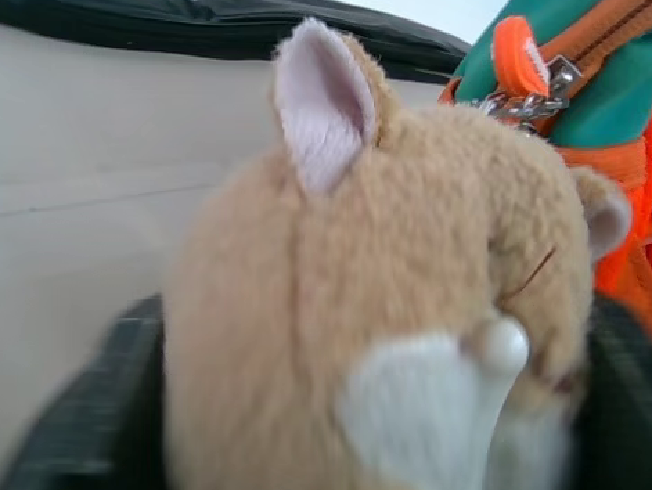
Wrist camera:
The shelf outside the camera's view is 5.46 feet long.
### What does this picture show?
It shows a blurry close-up of a tan and white stuffed animal in front of a pale surface, with a green and orange item with a metal chain behind it and dark shapes at the lower edges.

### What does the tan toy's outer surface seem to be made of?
It seems to be made of soft, short plush fabric.

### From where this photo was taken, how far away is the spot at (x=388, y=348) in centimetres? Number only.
5.8

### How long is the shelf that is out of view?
The shelf is 5.46 feet long.

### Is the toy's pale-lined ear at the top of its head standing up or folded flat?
The ear is standing up.

